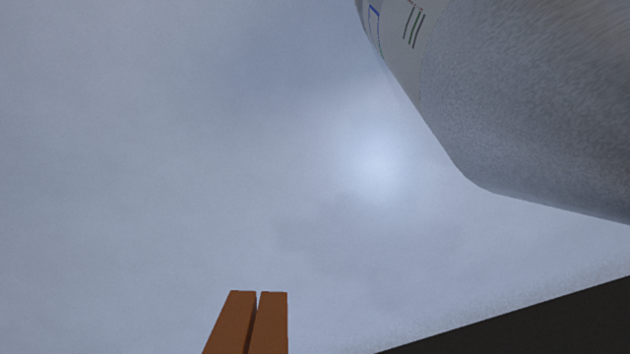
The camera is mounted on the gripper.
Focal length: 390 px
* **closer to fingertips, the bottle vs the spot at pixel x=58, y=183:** the bottle
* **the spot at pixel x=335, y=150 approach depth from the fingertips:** 17.3 centimetres
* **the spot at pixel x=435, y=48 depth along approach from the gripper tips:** 3.5 centimetres
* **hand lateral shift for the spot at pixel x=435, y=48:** right: 4.3 centimetres
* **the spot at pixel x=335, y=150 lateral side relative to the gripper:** right
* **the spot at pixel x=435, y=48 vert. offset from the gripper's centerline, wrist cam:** up: 5.7 centimetres
